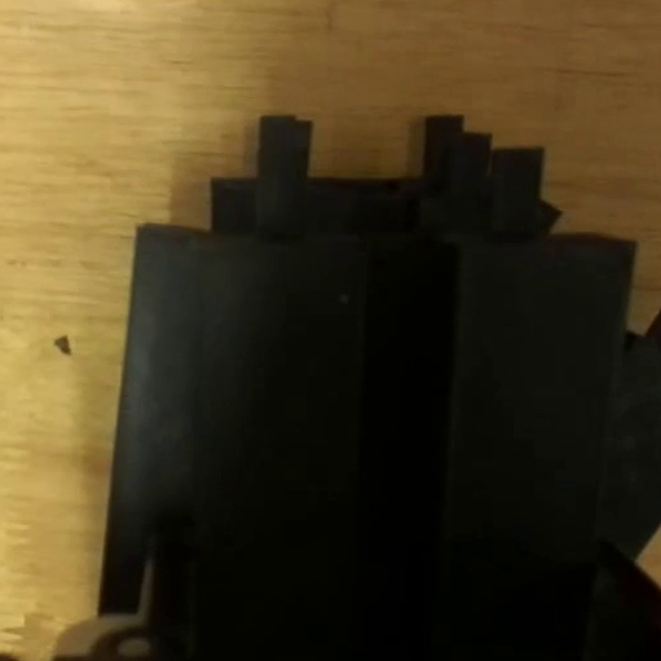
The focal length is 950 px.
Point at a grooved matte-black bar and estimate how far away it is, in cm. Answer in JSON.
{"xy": [540, 289], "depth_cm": 13.7}
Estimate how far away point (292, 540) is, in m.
0.147
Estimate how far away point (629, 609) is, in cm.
14.2
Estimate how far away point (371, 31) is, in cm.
19.8
